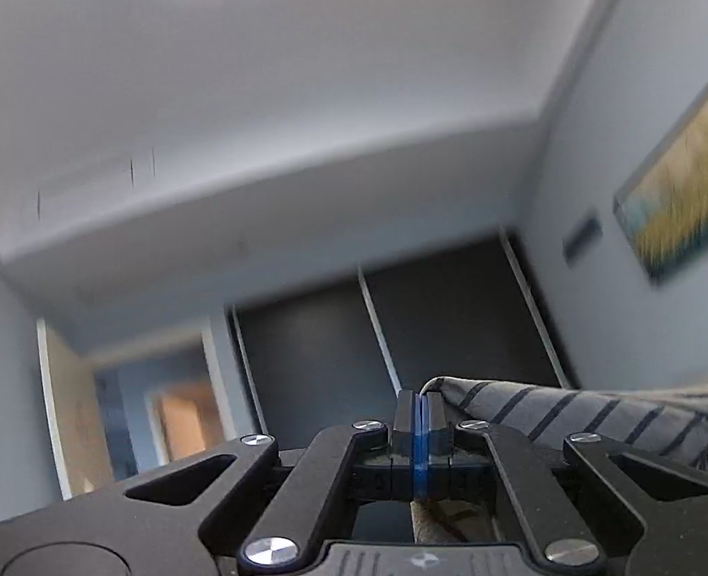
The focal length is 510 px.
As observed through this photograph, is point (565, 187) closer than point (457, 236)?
Yes

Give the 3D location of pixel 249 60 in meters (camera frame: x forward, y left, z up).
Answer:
(1.810, 0.419, 0.859)

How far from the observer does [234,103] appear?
1977mm

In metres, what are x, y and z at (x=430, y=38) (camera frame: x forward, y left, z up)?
(1.907, -0.284, 1.015)

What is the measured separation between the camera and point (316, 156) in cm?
209.3

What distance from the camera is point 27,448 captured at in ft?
5.679

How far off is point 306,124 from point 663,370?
1871 mm

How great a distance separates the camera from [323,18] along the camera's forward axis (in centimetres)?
171.7

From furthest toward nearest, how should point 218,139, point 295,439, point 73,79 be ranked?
point 295,439
point 218,139
point 73,79

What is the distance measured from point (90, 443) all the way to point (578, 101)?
2750 mm

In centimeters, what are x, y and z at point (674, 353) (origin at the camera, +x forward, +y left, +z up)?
(179.6, -129.3, -27.3)

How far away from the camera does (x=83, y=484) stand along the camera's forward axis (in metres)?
1.892

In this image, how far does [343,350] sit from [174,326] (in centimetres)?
94.1

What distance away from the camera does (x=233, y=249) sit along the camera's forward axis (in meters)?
2.583

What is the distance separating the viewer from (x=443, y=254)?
294.5 cm

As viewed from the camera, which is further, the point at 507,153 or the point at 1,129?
the point at 507,153

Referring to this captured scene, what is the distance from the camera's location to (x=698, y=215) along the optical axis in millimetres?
1462

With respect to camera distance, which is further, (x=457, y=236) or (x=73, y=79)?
(x=457, y=236)

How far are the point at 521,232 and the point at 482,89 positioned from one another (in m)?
1.016

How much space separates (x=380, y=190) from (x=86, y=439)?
1.871 metres

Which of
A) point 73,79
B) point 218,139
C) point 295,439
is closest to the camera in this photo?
point 73,79

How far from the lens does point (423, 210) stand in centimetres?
274.2

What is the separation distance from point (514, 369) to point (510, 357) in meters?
0.073
